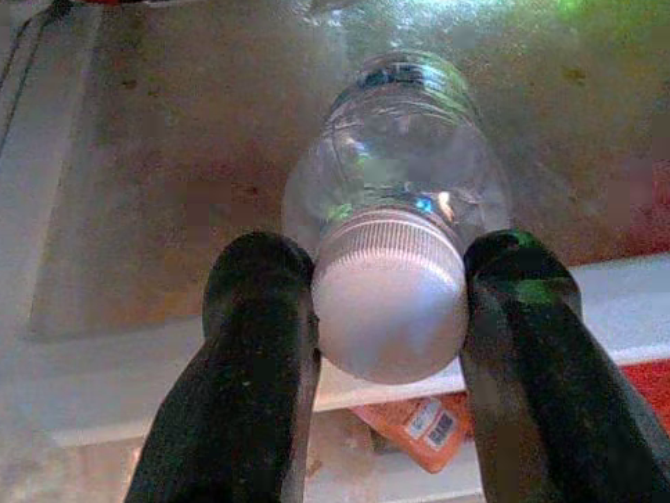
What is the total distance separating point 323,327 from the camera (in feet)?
0.299

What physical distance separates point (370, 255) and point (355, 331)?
0.044ft

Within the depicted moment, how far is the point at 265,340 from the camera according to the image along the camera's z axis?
2.73 inches

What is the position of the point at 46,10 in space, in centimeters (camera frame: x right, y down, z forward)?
(-15.8, -13.2, 30.9)

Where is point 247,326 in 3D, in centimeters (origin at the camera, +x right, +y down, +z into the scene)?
(-1.1, 0.9, 7.1)

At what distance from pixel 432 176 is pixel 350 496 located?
1.023ft

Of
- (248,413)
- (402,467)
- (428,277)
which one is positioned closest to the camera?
(248,413)

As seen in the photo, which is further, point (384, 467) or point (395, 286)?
point (384, 467)

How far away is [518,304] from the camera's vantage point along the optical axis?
75mm

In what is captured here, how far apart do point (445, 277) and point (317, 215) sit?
0.144 feet

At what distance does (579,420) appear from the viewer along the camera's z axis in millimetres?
60

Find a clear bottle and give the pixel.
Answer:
(396, 180)

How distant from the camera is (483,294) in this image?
0.277ft

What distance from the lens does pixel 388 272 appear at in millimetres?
87

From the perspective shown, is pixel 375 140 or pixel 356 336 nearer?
pixel 356 336

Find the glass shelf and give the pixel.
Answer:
[175, 191]

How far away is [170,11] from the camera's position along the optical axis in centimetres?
32.7

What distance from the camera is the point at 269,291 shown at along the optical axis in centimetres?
7.9
